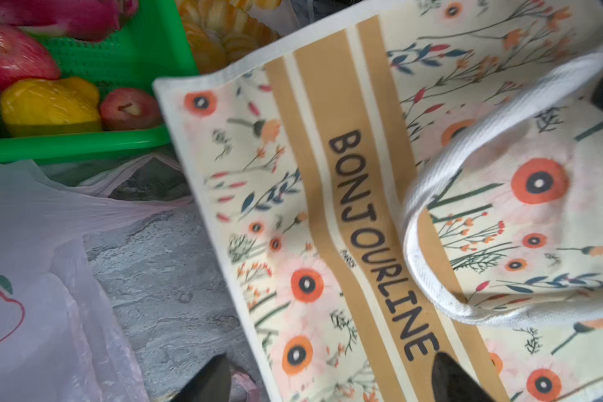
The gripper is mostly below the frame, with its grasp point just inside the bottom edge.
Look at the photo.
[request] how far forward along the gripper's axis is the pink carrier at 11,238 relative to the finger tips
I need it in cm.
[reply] 15.7 centimeters
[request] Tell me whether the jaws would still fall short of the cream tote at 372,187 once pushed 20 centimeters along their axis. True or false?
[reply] false
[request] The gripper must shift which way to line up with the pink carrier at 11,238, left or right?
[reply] left
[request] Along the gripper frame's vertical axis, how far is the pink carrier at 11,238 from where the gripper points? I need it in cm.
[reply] 4.5 centimeters down
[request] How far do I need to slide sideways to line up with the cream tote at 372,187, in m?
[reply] 0.032 meters to the right
